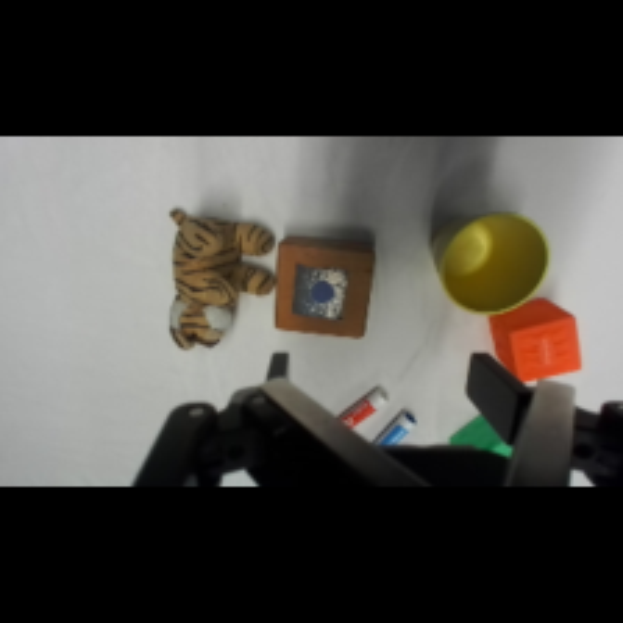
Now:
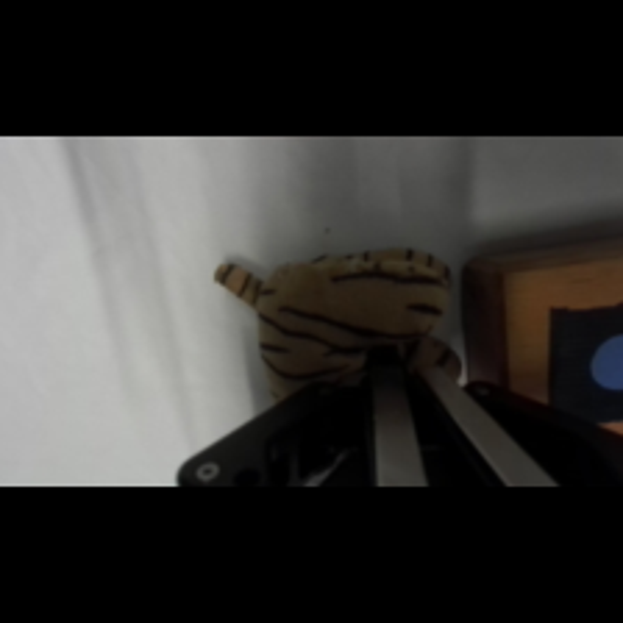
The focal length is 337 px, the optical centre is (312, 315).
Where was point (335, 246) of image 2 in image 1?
[227, 213]
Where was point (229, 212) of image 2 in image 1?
[180, 184]
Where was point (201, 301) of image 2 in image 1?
[160, 224]
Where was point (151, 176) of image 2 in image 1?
[145, 157]
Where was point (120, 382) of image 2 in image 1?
[113, 254]
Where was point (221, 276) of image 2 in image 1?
[172, 213]
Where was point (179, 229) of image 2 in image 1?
[154, 186]
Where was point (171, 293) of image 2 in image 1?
[145, 216]
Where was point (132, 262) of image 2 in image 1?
[128, 196]
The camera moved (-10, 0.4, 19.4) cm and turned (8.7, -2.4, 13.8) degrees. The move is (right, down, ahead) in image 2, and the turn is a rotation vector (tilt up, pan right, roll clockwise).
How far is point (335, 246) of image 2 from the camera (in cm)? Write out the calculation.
In image 1: (227, 213)
Lens distortion: small
With the camera's turn undone = (227, 213) rotated by (-8.7, 2.4, -13.8) degrees = (229, 287)
Disparity in x = 229 - 335 = -106 px
Pixels from centre = 229 - 312 = -83 px
Depth = (focal length * move right - pixels from centre * move ahead) / disparity = (337 * (-10) - (-83) * 19.4) / (-106) = (-3370 - (-1610.2)) / (-106) = -1759.8 / (-106) = 16.6 cm
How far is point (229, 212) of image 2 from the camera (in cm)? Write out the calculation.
In image 1: (180, 184)
Lens distortion: small
With the camera's turn undone = (180, 184) rotated by (-8.7, 2.4, -13.8) degrees = (181, 272)
Disparity in y = 272 - 212 = 60 px
Pixels from centre = 272 - 315 = -43 px
Depth = (focal length * move down - pixels from centre * move ahead) / disparity = (337 * 0.4 - (-43) * 19.4) / 60 = (134.8 - (-834.2)) / 60 = 969 / 60 = 16.1 cm
